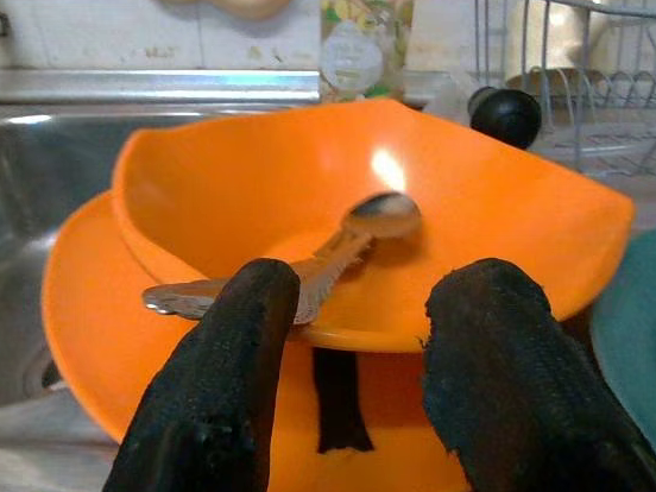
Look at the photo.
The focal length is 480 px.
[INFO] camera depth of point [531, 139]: 32.1 centimetres.
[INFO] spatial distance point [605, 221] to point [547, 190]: 4.0 centimetres.
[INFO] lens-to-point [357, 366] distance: 18.6 centimetres.
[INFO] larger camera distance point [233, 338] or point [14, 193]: Point [14, 193].
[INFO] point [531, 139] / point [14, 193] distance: 50.4 centimetres.
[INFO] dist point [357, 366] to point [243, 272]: 10.4 centimetres.
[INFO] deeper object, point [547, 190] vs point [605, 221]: Point [547, 190].
